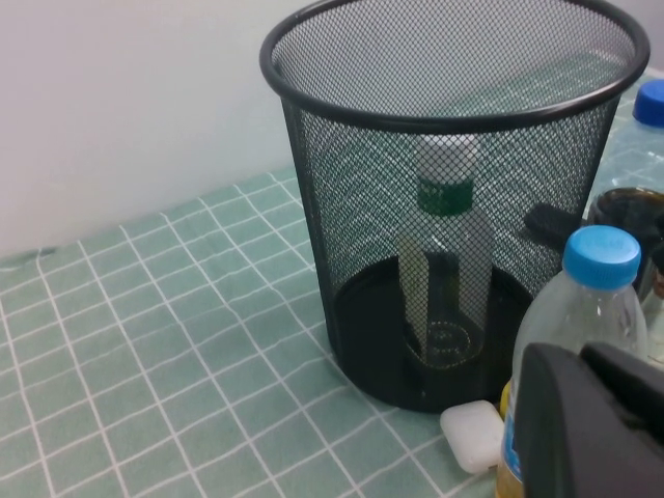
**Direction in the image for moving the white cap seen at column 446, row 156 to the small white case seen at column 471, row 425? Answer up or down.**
down

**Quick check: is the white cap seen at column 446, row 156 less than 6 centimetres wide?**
Yes.

